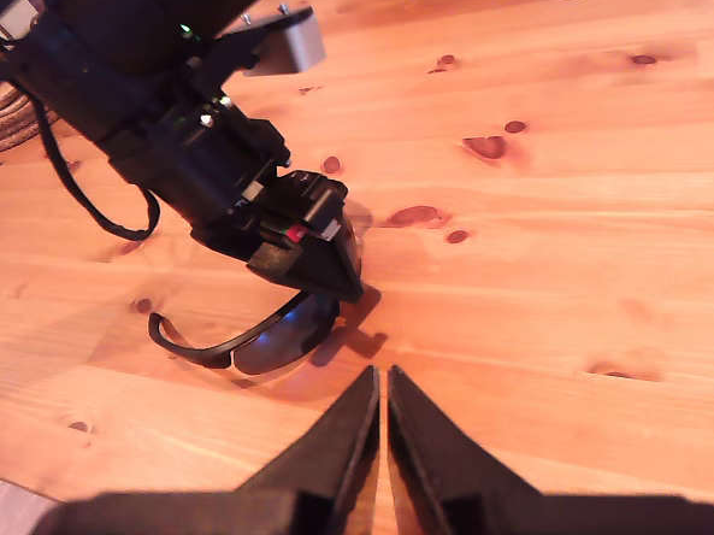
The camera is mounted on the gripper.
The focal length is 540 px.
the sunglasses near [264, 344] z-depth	0.305m
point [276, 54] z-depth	0.268m
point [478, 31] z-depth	0.500m
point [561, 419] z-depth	0.253m
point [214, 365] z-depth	0.335m
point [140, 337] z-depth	0.404m
